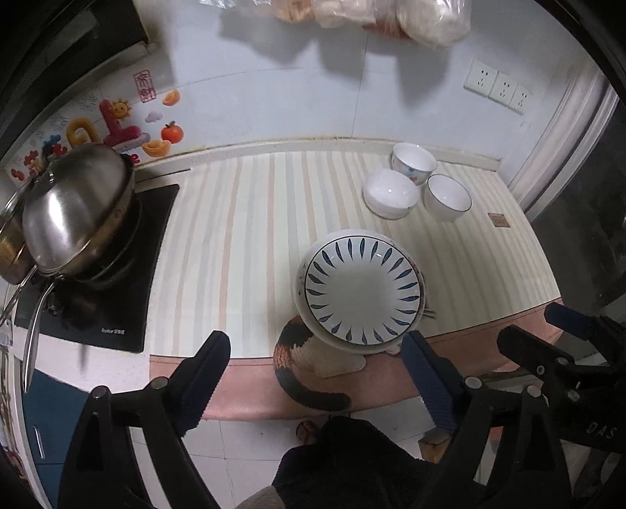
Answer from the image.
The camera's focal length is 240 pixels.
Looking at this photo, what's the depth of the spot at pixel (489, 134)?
47.9 centimetres.

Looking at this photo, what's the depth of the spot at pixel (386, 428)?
85.9 centimetres.

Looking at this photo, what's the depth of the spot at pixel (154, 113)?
35.8 centimetres.

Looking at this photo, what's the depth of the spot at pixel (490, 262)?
41.9 centimetres.

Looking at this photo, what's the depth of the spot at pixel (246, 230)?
42.3 centimetres.

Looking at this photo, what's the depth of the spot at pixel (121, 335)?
30.6 centimetres.

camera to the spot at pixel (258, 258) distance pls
39.7 centimetres.

